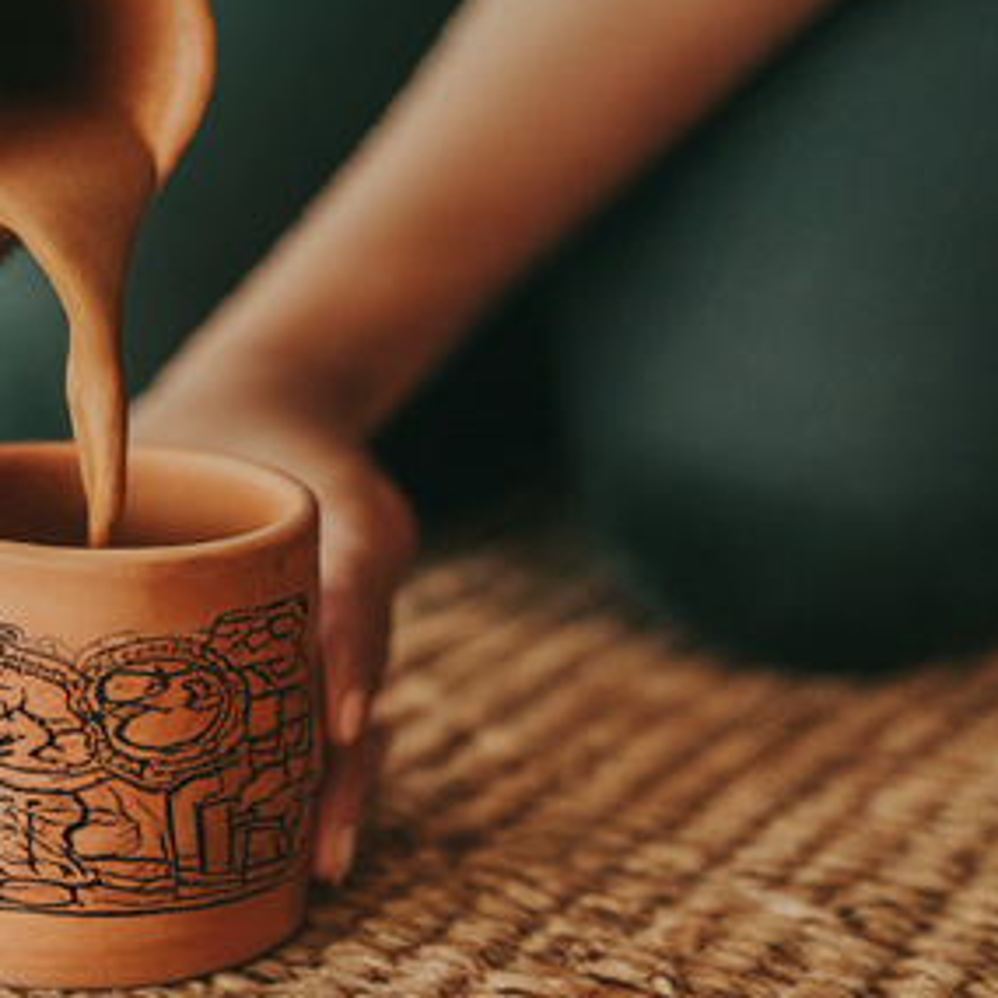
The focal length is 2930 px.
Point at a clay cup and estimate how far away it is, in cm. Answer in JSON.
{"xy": [85, 719], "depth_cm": 51.4}
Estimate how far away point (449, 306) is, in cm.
74.3
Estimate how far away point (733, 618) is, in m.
0.747
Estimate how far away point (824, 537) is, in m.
0.732
